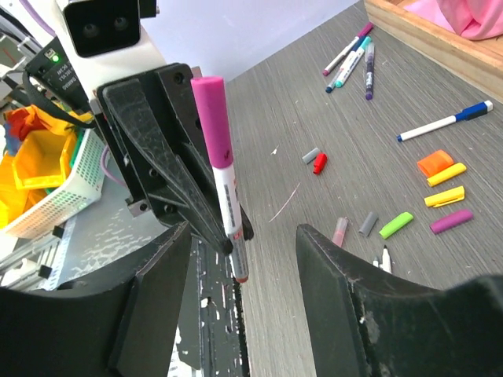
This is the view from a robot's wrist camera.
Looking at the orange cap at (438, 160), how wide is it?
The true width of the orange cap at (438, 160) is 2.4 cm.
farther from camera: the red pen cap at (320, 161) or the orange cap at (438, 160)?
Out of the red pen cap at (320, 161) and the orange cap at (438, 160), the one further from the camera is the red pen cap.
